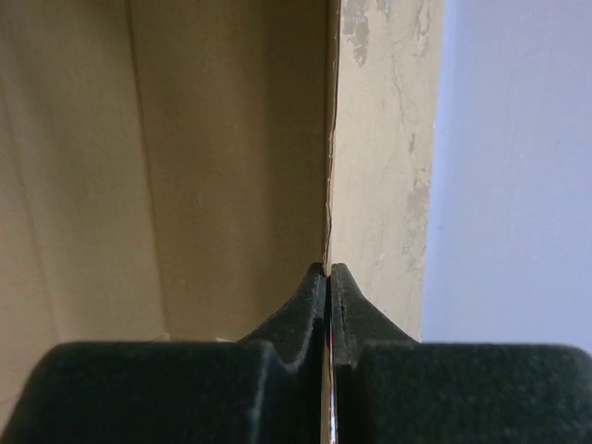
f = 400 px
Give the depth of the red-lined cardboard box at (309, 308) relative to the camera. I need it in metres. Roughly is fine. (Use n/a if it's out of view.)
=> n/a
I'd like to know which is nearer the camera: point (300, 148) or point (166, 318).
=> point (300, 148)
